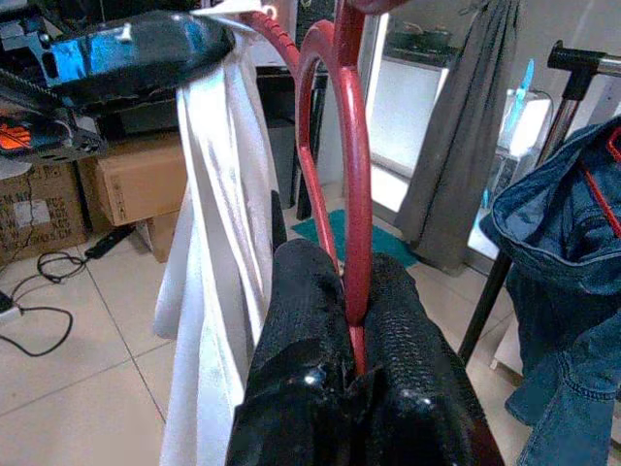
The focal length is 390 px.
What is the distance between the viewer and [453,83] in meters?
1.20

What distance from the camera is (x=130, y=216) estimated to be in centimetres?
128.2

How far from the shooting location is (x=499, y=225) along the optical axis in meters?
0.51

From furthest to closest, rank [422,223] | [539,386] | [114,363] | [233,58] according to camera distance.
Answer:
[422,223] → [114,363] → [539,386] → [233,58]

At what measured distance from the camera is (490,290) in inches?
28.66

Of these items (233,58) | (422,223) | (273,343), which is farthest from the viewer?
(422,223)

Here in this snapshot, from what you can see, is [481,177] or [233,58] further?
[481,177]

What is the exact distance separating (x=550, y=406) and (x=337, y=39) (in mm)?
539

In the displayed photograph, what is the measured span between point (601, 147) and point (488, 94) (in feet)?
2.39

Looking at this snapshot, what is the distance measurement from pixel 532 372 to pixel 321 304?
60.4cm

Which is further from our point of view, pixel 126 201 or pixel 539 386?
pixel 126 201

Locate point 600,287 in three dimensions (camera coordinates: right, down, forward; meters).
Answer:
(0.285, 0.057, 0.390)

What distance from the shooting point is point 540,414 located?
52.0cm

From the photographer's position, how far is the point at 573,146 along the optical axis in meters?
0.50

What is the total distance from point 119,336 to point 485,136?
1234 millimetres

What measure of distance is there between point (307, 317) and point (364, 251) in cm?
1.6

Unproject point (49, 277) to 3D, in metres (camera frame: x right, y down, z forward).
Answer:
(-0.892, 0.158, 1.304)

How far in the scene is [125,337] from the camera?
43.59 inches

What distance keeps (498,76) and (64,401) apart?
1434 millimetres

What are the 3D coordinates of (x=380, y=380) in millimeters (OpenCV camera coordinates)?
(10, 22, 58)

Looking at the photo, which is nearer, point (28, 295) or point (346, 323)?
point (346, 323)

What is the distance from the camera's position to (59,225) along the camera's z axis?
1380 mm

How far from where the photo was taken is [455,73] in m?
1.18
